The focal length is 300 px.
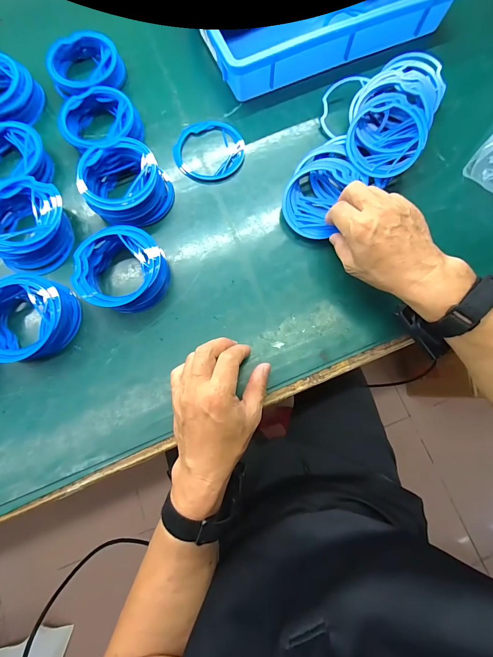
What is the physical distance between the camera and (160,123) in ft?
1.44

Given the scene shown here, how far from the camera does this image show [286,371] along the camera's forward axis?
35.6cm

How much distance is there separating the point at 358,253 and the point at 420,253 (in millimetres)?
57

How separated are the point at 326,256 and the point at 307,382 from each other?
0.539ft

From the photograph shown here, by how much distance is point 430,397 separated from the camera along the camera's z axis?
3.410 feet

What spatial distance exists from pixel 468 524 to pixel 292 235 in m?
1.21

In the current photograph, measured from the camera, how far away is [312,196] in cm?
40.3

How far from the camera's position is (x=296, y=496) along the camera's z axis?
0.42m

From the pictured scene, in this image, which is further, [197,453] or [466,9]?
[466,9]

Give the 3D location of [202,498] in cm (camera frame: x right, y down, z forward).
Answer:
(-4.2, 16.3, 28.6)

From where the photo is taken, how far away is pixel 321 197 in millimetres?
401

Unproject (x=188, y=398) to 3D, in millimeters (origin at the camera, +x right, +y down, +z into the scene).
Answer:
(-58, 70, 296)

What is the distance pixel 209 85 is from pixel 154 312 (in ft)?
1.19

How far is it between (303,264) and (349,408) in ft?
1.00

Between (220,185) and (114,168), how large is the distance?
142mm

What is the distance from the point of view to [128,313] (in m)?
0.37

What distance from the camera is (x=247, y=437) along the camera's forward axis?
302 mm

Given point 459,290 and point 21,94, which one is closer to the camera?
point 459,290

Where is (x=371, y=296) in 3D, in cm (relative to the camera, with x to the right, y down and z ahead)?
(15.4, -3.9, 36.8)

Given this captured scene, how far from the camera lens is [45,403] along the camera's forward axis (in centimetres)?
33.9

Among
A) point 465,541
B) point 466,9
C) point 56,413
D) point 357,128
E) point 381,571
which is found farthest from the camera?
point 465,541

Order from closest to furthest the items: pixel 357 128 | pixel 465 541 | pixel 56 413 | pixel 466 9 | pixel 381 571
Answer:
pixel 381 571 < pixel 56 413 < pixel 357 128 < pixel 466 9 < pixel 465 541

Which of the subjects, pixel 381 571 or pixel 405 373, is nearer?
pixel 381 571
